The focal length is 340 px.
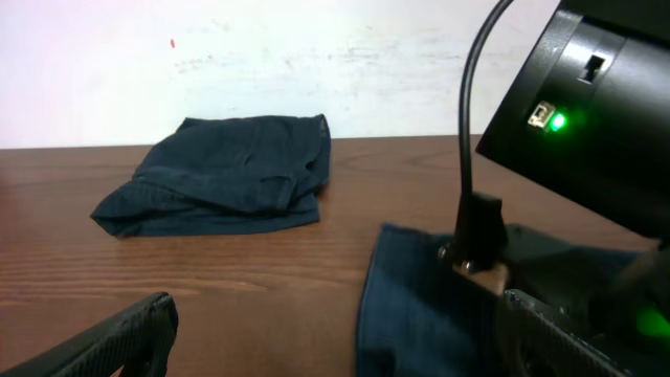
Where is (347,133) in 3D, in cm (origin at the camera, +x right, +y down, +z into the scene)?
(1.7, -10.0, 60.9)

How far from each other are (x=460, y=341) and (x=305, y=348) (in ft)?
0.394

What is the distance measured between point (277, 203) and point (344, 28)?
1.034 ft

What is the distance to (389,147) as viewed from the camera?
58.0cm

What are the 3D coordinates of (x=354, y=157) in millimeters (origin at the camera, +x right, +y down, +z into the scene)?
(27, -51, 548)

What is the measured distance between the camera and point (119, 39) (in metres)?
0.506

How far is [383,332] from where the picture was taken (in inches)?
10.65

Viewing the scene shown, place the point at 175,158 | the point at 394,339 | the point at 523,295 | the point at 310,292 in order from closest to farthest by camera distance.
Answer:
the point at 523,295
the point at 394,339
the point at 310,292
the point at 175,158

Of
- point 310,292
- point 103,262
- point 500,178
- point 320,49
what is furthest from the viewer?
point 320,49

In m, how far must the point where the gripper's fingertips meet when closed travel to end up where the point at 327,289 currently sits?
0.229

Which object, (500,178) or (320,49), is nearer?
(500,178)

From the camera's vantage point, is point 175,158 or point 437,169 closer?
point 175,158

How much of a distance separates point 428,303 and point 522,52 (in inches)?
18.80

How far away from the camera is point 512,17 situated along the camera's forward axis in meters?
0.531

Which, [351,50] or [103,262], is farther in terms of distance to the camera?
[351,50]

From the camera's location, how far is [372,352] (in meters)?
0.258

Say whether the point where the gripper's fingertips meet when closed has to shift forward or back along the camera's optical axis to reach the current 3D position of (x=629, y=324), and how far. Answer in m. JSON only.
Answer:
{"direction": "forward", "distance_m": 0.018}

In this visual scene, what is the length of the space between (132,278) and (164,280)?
3.3 centimetres

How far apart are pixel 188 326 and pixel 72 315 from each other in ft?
0.341

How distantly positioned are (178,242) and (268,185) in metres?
0.116

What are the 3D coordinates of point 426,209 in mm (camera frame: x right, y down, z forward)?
(111, 26, 426)

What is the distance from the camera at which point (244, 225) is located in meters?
0.384

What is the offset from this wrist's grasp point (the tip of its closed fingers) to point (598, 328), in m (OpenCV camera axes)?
(0.100, 0.019, 0.032)

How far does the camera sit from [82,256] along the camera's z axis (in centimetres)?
35.1

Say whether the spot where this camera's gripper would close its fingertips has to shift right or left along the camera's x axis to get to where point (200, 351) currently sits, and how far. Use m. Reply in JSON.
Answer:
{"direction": "left", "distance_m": 0.106}

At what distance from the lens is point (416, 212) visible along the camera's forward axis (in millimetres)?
422

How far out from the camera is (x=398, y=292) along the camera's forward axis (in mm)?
303
